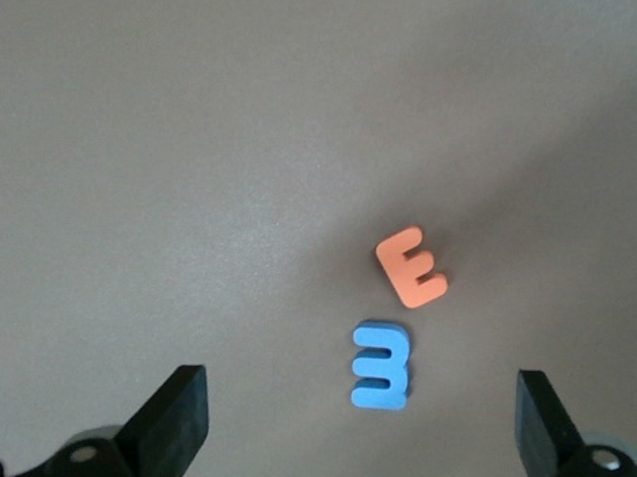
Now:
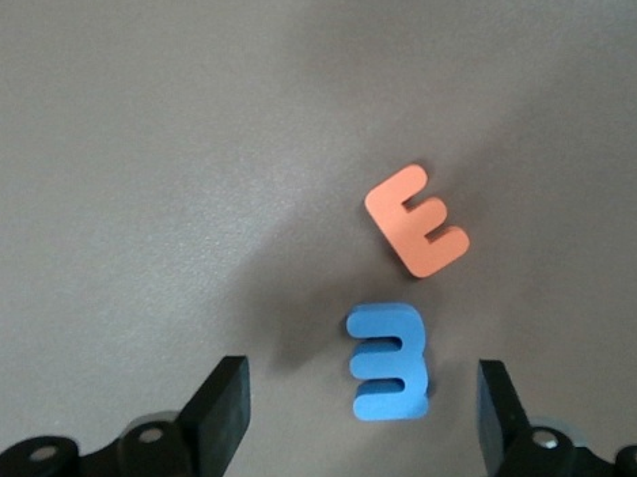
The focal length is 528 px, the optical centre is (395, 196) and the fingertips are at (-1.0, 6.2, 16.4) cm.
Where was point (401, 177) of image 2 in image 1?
[404, 234]
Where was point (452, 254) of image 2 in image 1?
[434, 294]
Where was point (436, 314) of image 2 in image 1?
[419, 335]
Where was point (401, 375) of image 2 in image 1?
[388, 377]
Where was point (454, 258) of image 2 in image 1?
[435, 297]
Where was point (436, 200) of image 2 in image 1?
[427, 253]
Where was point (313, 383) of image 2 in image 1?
[324, 375]
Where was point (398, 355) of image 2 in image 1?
[388, 362]
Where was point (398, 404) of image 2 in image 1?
[384, 398]
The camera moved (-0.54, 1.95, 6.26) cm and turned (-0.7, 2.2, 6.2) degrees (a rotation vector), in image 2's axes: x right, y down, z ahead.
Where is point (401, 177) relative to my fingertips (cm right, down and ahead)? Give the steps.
In image 1: (404, 234)
Lens distortion: small
Without the rotation = (404, 234) rotated by (0.7, -2.2, -6.2) degrees = (387, 227)
Shift in y = 227 − 177 = 50 px
Pixels from centre = 227 − 196 = 31 px
Depth = (focal length × move down − pixels from centre × move ahead) / shift = (528 × 1.95 − 31 × 6.26) / 50 = (1029.6 − 194.06) / 50 = 835.54 / 50 = 16.7 cm
Right of the camera = (x − centre x) × depth / focal length = (401 − 395) × 16.7 / 528 = 0.2 cm
Down from the camera = (y − centre y) × depth / focal length = (177 − 196) × 16.7 / 528 = -0.6 cm
From the fingertips = (right, down, depth) − fingertips = (0.2, -0.6, 16.7) − (-1.0, 6.2, 16.4) = (1.2, -6.8, 0.3) cm
If I closed now, would that point be between the fingertips? no
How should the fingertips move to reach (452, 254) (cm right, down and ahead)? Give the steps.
In image 1: (434, 294)
Lens distortion: small
Without the rotation = (434, 294) rotated by (0.7, -2.2, -6.2) degrees = (424, 283)
Shift in y = 283 − 254 = 29 px
Pixels from centre = 283 − 196 = 87 px
Depth = (focal length × move down − pixels from centre × move ahead) / shift = (528 × 1.95 − 87 × 6.26) / 29 = (1029.6 − 544.62) / 29 = 484.98 / 29 = 16.7 cm
Right of the camera = (x − centre x) × depth / focal length = (452 − 395) × 16.7 / 528 = 1.8 cm
Down from the camera = (y − centre y) × depth / focal length = (254 − 196) × 16.7 / 528 = 1.8 cm
From the fingertips = (right, down, depth) − fingertips = (1.8, 1.8, 16.7) − (-1.0, 6.2, 16.4) = (2.8, -4.4, 0.3) cm
If I closed now, would that point be between the fingertips? no
